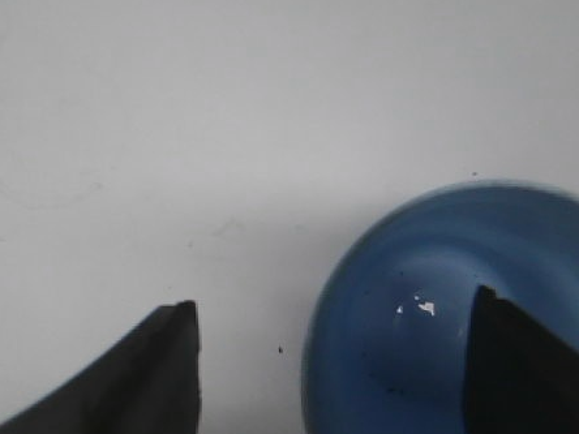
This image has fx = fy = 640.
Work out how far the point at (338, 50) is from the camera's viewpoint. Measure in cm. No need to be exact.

21 cm.

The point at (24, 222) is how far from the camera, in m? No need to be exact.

0.21 m.

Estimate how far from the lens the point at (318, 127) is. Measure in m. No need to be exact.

0.20 m.

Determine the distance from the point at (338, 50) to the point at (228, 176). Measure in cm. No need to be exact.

5 cm.

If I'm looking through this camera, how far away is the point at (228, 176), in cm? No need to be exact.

20 cm.

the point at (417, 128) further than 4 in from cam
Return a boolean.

True

